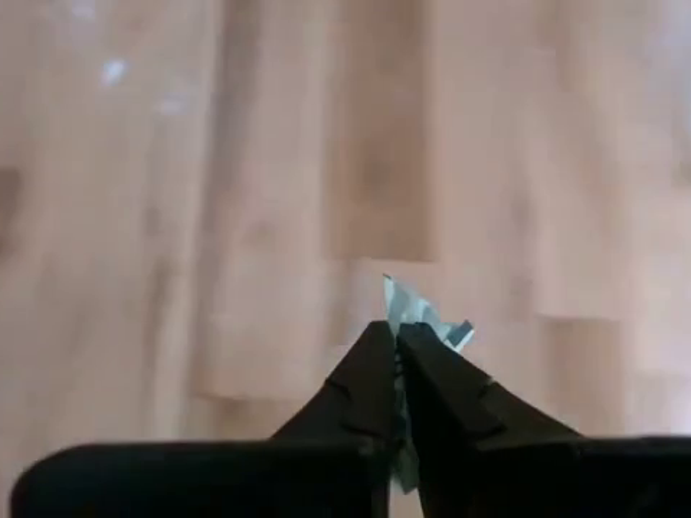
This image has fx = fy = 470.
Operator: Give me the depth of the point at x=123, y=382.
Robot: 14.8 cm.
Operator: Estimate depth: the point at x=206, y=438.
Robot: 14.9 cm.
Operator: Who is nearer to the camera, the point at x=573, y=281 or the point at x=134, y=370?
Robot: The point at x=134, y=370.
Operator: Looking at this photo, what's the depth of the point at x=55, y=269?
Robot: 15.3 cm.
Operator: What's the z-distance of the point at x=74, y=112 from the camera?
Robot: 16.7 cm.
